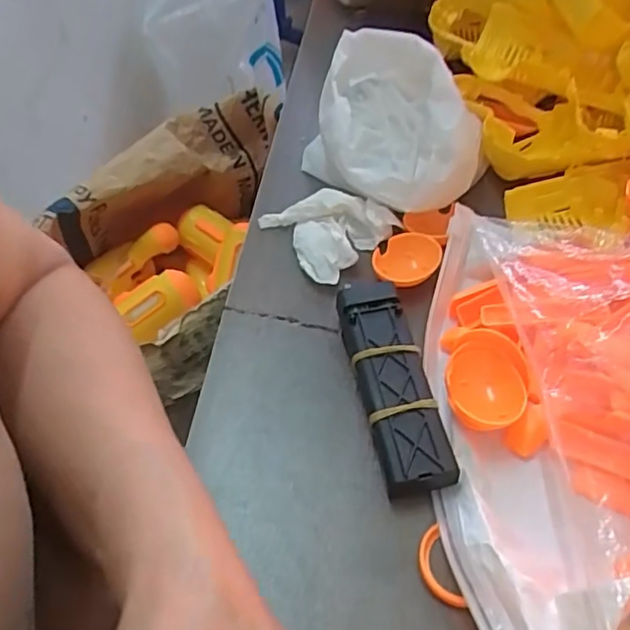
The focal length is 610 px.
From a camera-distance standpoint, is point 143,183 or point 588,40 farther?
point 143,183

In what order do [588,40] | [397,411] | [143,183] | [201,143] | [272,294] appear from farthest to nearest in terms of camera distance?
[201,143] → [143,183] → [588,40] → [272,294] → [397,411]

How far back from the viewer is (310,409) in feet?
1.006

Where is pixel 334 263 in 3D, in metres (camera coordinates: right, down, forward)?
(0.012, -0.030, 0.359)

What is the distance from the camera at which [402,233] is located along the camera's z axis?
0.366 metres

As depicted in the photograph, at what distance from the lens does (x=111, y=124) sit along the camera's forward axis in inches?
42.06

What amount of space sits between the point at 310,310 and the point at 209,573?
191mm

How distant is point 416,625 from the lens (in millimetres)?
239

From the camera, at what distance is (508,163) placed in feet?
1.351

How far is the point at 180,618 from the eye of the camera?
156 millimetres

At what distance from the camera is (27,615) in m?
0.178

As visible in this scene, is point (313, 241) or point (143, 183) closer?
point (313, 241)

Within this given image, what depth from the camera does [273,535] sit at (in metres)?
0.261

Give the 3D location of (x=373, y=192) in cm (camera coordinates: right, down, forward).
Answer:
(3.6, -7.6, 37.6)

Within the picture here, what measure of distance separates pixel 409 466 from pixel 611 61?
0.334 m

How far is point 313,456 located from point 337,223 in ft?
0.492

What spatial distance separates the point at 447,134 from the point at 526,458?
0.191m

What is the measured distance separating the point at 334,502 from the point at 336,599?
0.040 meters

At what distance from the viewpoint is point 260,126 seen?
73.6 centimetres

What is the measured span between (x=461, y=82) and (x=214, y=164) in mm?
353

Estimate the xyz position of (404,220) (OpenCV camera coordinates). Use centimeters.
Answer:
(5.6, -5.9, 38.0)

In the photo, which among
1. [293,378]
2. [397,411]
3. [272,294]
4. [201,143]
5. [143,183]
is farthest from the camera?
[201,143]

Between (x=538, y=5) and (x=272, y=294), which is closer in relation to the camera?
(x=272, y=294)
